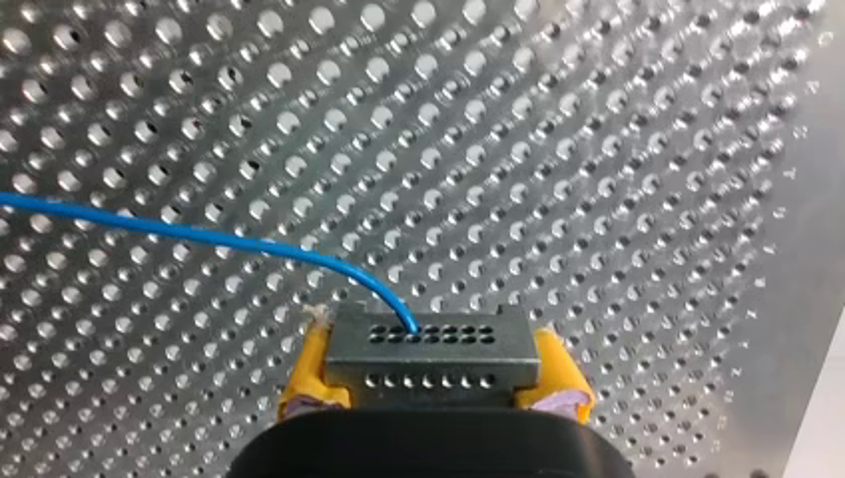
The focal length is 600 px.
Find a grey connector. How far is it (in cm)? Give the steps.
Position in the image: (429, 347)
Edge pixels: (321, 354), (539, 354)
Size in pixels = 539 - 321 = 218 px
Physical size: about 4.6 cm
Distance = focal length * physical size / size in pixels = 600 * 4.6 / 218 = 12.7 cm
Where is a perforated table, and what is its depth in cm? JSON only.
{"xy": [596, 150], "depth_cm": 26.7}
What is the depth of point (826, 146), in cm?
26.9
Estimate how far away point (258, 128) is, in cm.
25.7
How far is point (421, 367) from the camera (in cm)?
12.6
